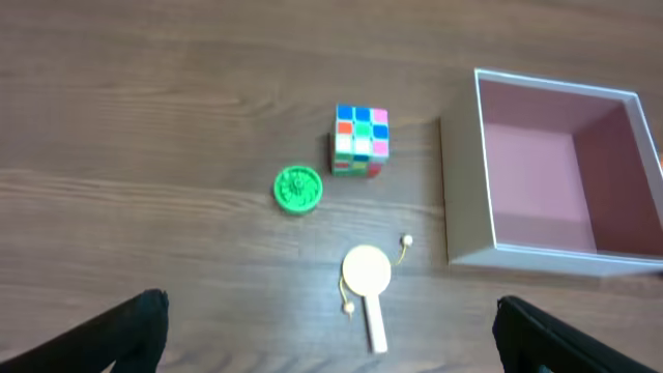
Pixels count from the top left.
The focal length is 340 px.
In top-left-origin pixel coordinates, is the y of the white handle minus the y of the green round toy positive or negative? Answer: positive
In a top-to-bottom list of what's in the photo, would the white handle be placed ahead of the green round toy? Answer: no
